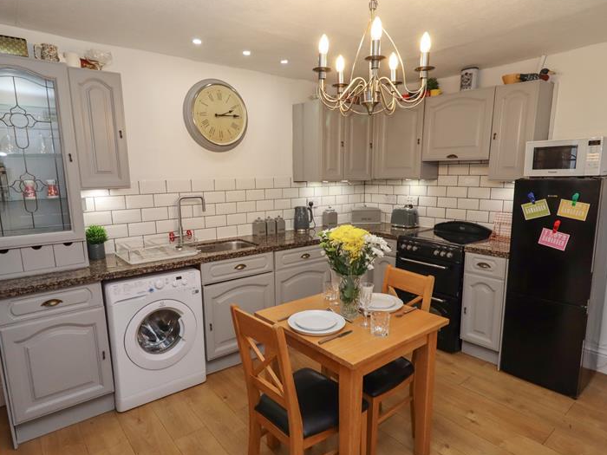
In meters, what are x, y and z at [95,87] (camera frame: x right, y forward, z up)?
(-1.32, 2.30, 0.90)

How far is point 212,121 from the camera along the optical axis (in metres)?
3.10

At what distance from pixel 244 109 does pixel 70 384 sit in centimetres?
245

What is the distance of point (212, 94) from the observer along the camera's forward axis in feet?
10.1

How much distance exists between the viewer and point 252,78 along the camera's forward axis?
10.9 ft

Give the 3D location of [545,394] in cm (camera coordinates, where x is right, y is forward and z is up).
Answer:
(167, 255, -115)

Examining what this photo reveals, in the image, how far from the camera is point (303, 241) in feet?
10.4

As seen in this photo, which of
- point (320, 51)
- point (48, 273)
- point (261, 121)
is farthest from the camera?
point (261, 121)

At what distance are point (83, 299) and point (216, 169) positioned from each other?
152 centimetres

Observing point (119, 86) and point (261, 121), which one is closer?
point (119, 86)

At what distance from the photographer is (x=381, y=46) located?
2568 mm

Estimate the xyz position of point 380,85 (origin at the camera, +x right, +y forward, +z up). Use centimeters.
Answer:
(33, 158, 62)

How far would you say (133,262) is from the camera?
242 cm

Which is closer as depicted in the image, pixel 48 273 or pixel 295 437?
pixel 295 437

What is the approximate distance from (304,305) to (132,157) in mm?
1811

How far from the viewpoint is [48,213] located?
2.24m

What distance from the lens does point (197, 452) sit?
79.8 inches

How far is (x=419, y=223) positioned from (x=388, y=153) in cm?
80

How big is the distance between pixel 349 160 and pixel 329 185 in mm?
423

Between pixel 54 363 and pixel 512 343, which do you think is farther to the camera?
pixel 512 343

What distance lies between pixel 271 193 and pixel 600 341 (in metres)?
2.97

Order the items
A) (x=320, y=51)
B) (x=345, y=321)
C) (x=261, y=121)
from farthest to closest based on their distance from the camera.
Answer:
1. (x=261, y=121)
2. (x=345, y=321)
3. (x=320, y=51)

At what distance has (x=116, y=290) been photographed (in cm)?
222
